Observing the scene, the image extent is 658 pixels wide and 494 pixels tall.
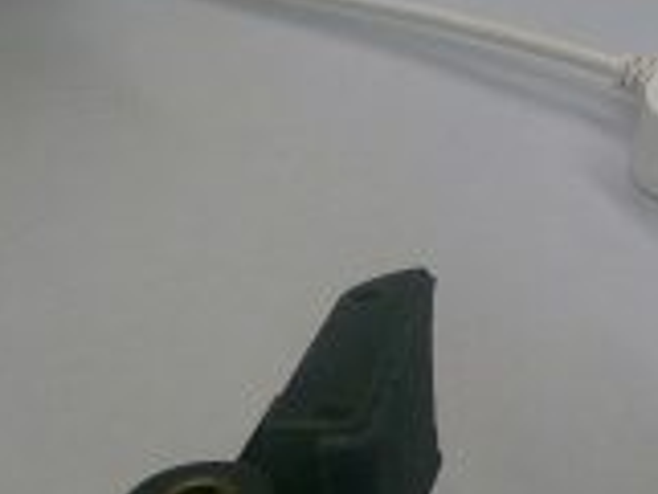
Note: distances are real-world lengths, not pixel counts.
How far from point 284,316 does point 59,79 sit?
13.8 centimetres

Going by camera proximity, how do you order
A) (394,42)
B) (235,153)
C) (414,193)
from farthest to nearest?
(394,42), (235,153), (414,193)

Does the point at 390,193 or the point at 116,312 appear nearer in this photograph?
the point at 116,312

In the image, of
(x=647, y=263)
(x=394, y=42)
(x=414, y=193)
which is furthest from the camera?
(x=394, y=42)

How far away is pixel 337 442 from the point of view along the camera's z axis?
0.232 ft

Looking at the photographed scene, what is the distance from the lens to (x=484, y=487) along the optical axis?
20.8 cm

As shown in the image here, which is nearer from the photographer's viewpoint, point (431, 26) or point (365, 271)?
point (365, 271)

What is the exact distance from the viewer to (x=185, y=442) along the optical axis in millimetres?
228

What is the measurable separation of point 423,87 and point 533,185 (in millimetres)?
61

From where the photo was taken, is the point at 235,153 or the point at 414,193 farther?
the point at 235,153

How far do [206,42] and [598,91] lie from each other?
143 millimetres

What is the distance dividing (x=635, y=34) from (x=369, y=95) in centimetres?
10.5

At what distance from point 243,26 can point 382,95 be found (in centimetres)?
6.7

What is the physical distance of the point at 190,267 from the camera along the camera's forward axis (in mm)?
267

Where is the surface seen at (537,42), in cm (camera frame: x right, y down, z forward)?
(7.0, -6.9, 29.3)

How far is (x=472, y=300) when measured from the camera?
0.808 ft

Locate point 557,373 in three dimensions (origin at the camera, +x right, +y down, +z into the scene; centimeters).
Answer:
(6.0, 3.3, 22.7)

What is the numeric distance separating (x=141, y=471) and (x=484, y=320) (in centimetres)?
9.5

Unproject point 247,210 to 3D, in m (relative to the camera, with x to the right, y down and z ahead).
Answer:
(-0.023, -0.011, 0.280)

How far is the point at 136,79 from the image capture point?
0.330 metres

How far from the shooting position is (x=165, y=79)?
328mm

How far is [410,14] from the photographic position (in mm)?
317

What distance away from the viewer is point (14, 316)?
26.2 centimetres
